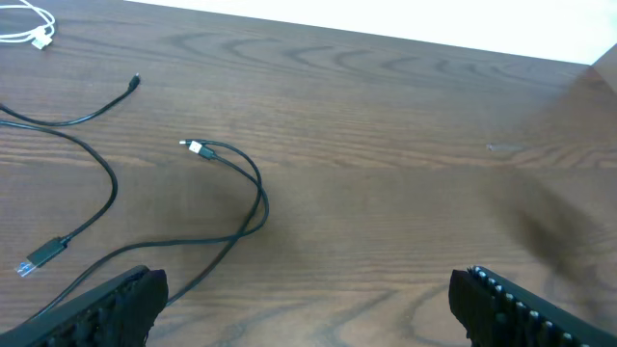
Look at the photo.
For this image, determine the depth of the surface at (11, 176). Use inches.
13.4 inches
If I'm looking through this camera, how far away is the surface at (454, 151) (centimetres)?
54.0 centimetres
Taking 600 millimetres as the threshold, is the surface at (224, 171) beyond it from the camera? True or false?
False
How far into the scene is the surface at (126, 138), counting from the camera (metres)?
0.401 metres
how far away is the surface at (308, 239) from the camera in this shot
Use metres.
0.389 metres
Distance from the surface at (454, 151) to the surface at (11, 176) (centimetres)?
61.3 centimetres
